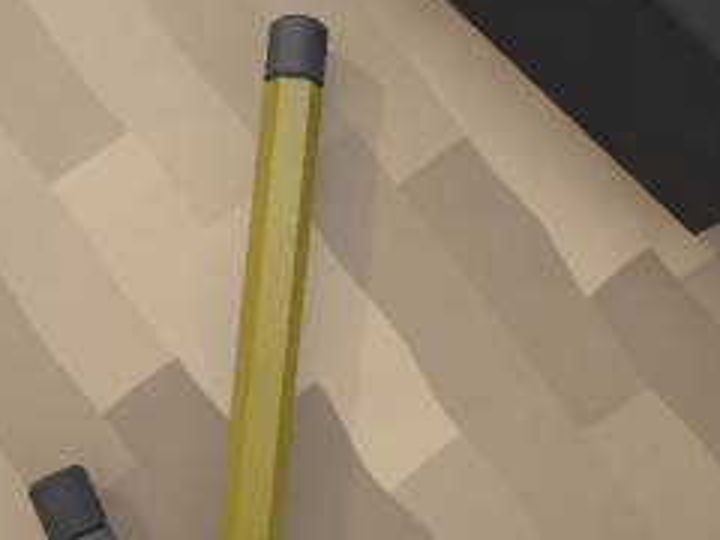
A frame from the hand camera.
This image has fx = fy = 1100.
depth at point (637, 250)	8 in
distance camera to the pencil located at (268, 343)	7 in
point (184, 496) z-depth	7 in
